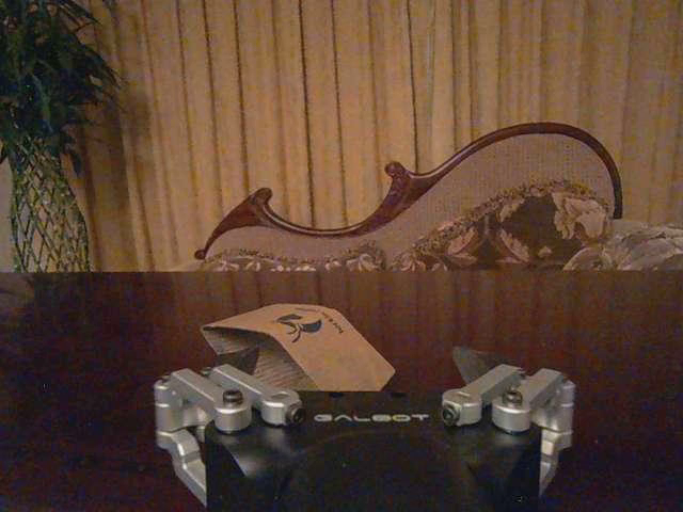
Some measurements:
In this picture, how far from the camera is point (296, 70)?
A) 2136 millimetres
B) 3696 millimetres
A
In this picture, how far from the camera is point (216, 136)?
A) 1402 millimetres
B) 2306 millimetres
B
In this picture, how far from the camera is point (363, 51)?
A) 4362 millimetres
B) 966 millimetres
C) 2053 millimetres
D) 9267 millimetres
C
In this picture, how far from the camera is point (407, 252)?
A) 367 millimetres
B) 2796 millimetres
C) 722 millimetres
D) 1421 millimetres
D
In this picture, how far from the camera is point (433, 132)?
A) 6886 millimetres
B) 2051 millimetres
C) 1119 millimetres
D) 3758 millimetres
B
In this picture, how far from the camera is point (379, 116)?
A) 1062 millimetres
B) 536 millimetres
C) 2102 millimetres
C
